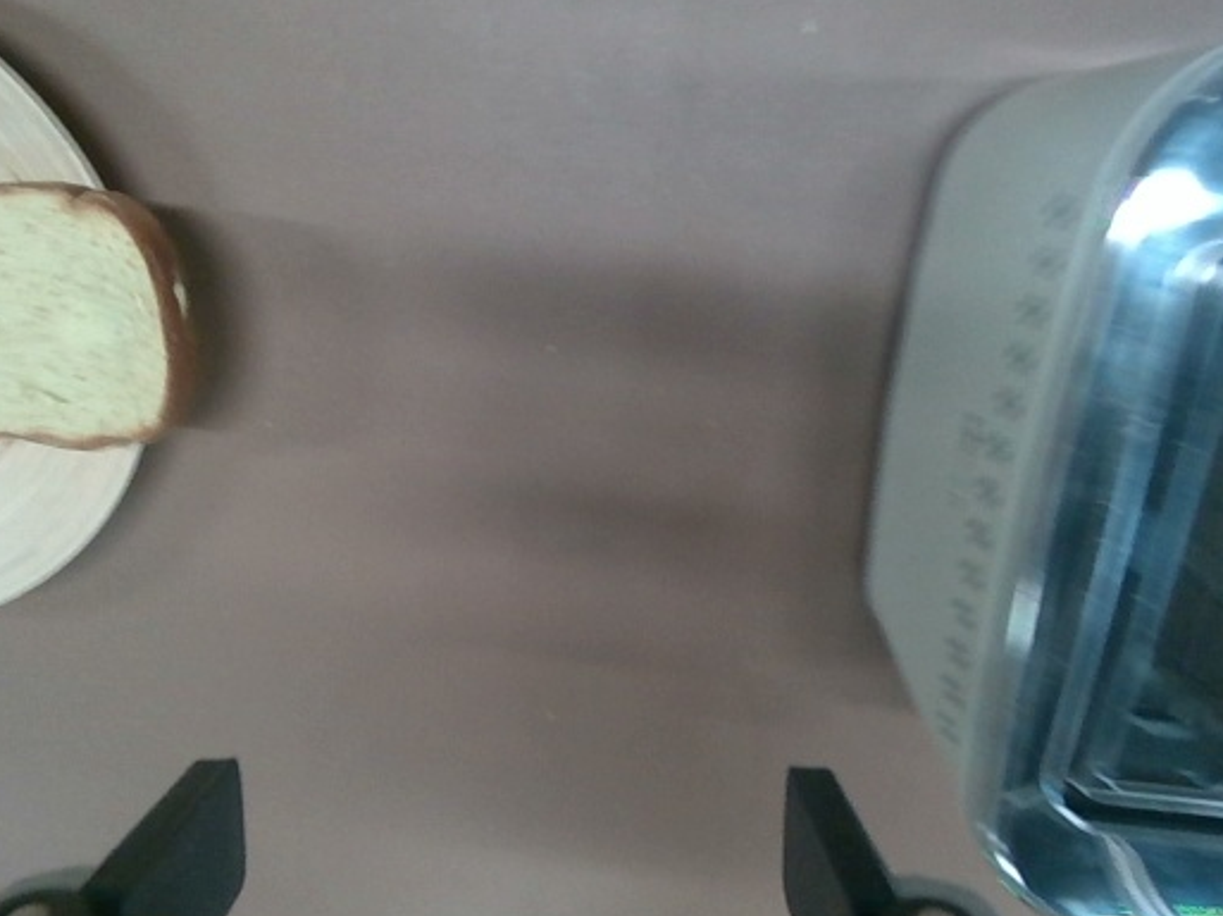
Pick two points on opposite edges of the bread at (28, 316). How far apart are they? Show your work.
Physical span ≈ 11.5 cm
Endpoints: (26, 439), (31, 181)
Span in pixels = √((31 - 26)² + (439 - 181)²) = 258 px
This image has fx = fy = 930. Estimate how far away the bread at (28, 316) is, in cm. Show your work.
Depth = focal length × physical span / span in pixels = 930 × 11.5 / 258 = 41.5 cm
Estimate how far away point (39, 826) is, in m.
0.52
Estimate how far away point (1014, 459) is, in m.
0.25
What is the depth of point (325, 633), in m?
0.47
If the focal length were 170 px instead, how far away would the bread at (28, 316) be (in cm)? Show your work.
Depth = focal length × physical span / span in pixels = 170 × 11.5 / 258 = 7.6 cm
